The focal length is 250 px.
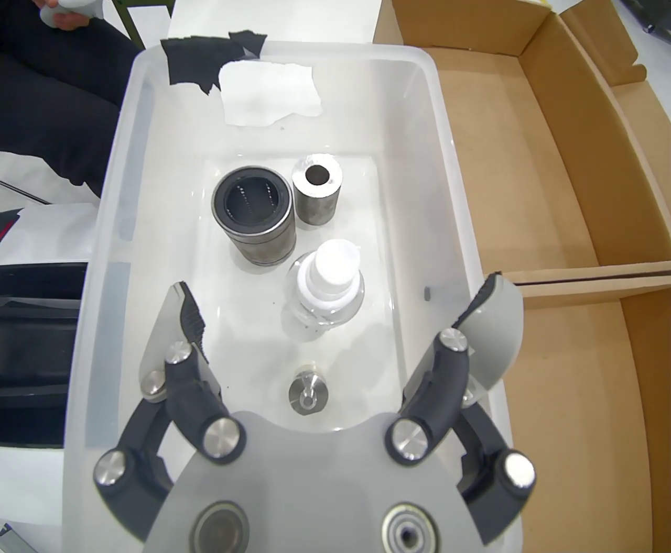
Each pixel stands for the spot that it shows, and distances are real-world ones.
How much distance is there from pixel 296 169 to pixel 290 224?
0.156 ft

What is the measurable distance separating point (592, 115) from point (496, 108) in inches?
3.79

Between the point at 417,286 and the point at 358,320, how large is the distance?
0.057m

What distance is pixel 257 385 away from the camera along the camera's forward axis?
19.3 centimetres

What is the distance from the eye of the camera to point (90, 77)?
15.78 inches

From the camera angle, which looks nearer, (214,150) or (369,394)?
(369,394)

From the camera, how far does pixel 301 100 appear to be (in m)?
0.192

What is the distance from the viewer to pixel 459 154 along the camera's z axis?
259mm

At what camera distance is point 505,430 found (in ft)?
0.352

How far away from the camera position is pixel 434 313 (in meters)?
0.159

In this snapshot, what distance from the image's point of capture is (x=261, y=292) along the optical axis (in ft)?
0.696

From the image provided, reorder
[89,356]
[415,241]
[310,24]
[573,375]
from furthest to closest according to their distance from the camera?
1. [310,24]
2. [573,375]
3. [415,241]
4. [89,356]

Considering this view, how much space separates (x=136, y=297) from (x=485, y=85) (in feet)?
1.358

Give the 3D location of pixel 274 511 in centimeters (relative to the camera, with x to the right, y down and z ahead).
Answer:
(-1.0, 4.8, 4.5)

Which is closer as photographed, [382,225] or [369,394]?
[369,394]

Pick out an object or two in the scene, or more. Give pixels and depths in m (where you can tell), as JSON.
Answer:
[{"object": "box", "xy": [523, 157], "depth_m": 0.265}, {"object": "tub", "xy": [455, 177], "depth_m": 0.141}, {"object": "small tube", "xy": [317, 198], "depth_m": 0.185}, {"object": "big ring", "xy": [253, 225]}]

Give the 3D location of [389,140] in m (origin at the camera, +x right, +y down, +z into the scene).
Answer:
(0.056, -0.114, 0.227)

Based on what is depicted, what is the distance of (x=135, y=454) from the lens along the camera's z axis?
6.5 cm
